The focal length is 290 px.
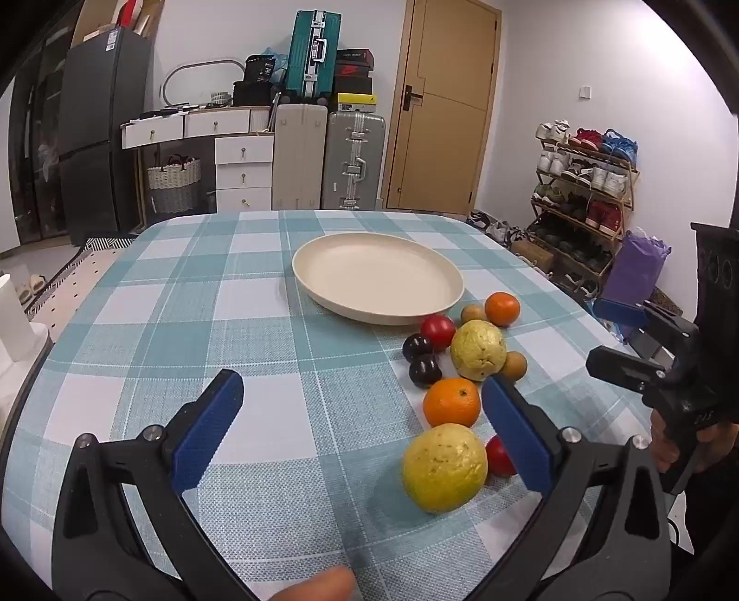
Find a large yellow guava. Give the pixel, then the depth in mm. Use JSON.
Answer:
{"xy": [444, 466], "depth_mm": 136}

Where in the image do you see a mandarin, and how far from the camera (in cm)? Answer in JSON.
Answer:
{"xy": [502, 309], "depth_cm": 33.4}

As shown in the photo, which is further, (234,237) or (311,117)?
(311,117)

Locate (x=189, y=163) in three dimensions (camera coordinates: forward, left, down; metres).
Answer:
(1.397, 1.145, -0.864)

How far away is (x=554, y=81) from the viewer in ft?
4.746

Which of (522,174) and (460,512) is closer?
(460,512)

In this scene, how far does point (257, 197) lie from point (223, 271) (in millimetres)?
1533

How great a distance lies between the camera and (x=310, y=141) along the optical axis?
1.504 m

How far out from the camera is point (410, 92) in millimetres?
1918

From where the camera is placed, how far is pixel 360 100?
1.540 m

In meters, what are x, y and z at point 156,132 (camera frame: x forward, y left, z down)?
(1.176, 1.334, -1.040)

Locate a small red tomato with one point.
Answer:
(500, 455)

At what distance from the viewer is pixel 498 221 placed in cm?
239.2

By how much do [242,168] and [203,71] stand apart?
0.965 m

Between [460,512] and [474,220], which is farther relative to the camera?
[474,220]

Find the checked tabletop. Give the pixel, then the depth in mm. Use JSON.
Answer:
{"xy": [184, 324], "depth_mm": 260}

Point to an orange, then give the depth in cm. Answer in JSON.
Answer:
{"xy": [452, 402], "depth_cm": 19.7}

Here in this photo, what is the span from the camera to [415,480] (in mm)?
141

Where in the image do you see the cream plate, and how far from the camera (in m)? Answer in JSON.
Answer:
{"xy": [443, 295], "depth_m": 0.377}

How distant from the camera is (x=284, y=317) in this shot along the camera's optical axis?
308 mm

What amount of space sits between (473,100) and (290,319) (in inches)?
109.64

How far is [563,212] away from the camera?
5.143 feet

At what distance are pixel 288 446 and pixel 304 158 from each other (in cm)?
172.3
